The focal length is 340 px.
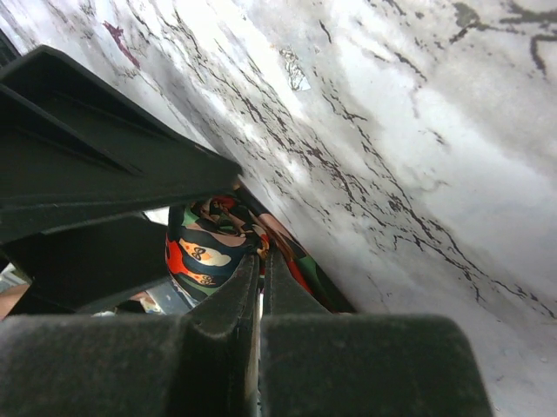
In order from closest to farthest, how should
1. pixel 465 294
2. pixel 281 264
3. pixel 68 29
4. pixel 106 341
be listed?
1. pixel 106 341
2. pixel 465 294
3. pixel 281 264
4. pixel 68 29

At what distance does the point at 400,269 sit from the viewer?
0.325 ft

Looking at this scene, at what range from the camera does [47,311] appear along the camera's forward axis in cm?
15.2

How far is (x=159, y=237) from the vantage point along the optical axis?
187 millimetres

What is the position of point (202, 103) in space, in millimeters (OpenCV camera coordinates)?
(-30, -41, 131)

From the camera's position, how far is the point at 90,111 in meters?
0.13

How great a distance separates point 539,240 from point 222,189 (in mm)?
99

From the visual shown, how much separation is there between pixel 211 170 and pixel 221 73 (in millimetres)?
36

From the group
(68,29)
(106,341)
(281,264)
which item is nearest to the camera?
(106,341)

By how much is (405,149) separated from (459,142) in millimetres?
12

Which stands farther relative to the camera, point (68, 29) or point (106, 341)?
point (68, 29)

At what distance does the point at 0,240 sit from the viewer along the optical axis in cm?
9.9

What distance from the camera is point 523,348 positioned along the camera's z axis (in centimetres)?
8.2

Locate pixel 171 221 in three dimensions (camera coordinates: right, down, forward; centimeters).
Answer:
(-4.5, 0.4, 14.0)

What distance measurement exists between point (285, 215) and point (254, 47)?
61 mm

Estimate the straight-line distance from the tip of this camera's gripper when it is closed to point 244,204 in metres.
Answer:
0.02

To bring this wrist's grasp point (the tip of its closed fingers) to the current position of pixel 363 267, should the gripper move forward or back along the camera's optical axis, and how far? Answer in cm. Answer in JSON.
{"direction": "back", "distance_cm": 3.7}

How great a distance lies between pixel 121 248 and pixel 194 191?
0.08m

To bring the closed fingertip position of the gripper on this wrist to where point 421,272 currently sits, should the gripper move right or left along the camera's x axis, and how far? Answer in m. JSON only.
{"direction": "right", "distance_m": 0.045}

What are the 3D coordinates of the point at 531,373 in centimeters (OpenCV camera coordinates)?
(6.2, 4.1, 8.4)

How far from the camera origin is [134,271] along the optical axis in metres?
0.17

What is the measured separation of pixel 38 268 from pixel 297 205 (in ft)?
0.43

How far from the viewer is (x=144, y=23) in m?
0.13

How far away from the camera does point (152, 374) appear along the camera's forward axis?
3.1cm

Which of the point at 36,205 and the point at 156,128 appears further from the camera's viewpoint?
the point at 156,128

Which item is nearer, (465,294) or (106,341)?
(106,341)

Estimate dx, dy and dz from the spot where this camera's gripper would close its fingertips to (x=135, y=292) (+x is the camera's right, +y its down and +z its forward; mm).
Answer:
(-67, 21, 21)
